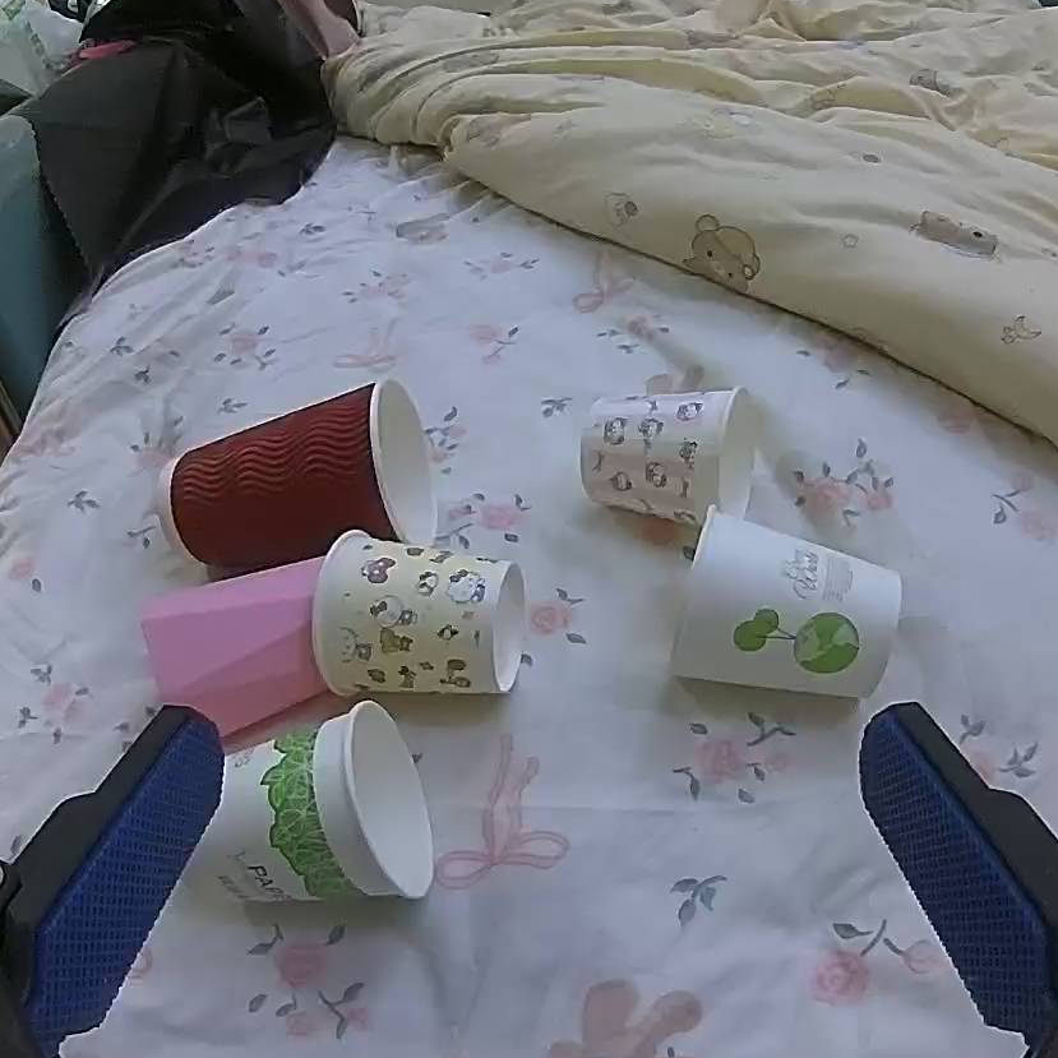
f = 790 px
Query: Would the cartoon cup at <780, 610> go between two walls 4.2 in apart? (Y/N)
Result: Y
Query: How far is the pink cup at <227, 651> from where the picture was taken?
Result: 29.0 cm
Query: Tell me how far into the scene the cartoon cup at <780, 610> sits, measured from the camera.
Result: 27.2 cm
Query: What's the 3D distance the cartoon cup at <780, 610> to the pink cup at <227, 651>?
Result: 21.2 cm
